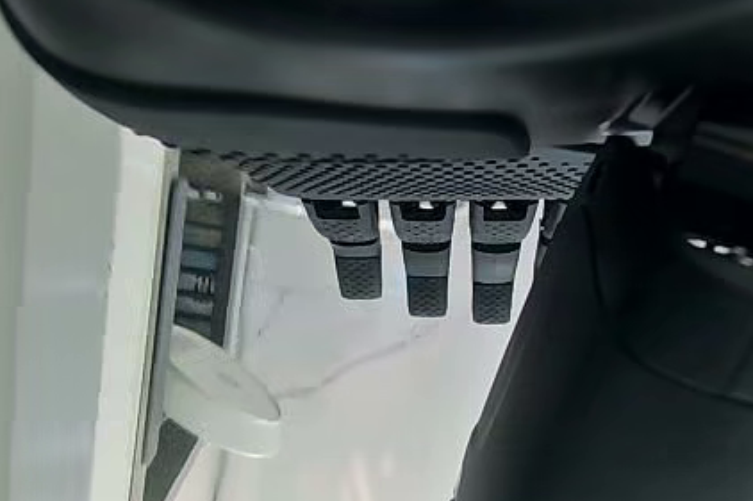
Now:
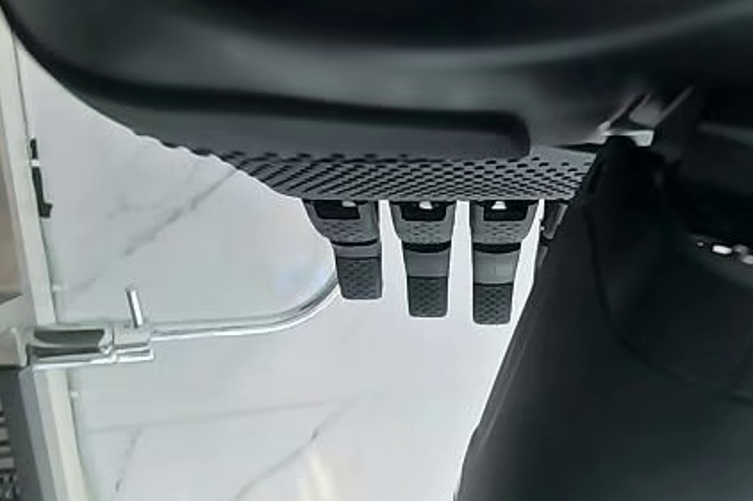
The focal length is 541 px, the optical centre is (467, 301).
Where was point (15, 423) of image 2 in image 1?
[228, 229]
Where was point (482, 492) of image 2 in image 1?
on the gripper
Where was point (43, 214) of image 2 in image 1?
hidden
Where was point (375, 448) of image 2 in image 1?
[455, 363]
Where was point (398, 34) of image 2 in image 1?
on the gripper
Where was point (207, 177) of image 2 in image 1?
hidden
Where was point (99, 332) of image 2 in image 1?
hidden
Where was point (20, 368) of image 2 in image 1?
[241, 191]
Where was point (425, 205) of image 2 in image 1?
on the gripper
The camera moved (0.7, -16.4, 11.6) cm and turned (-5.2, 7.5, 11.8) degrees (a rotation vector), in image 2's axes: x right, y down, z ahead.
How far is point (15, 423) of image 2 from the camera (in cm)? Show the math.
Match in image 1: (228, 229)
Lens distortion: small
With the camera's turn undone = (228, 229) rotated by (5.2, -7.5, -11.8) degrees = (118, 234)
Shift in y = 234 - 423 = -189 px
Pixels from centre = 234 - 301 = -67 px
Depth = (focal length * move down - pixels from centre * move ahead) / shift = (541 * (-16.4) - (-67) * 11.6) / (-189) = (-8872.4 - (-777.2)) / (-189) = -8095.2 / (-189) = 42.8 cm
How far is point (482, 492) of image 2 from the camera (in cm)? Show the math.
Match in image 1: it moves with the camera, so can't triangulate
Estimated depth ≈ 7.0 cm
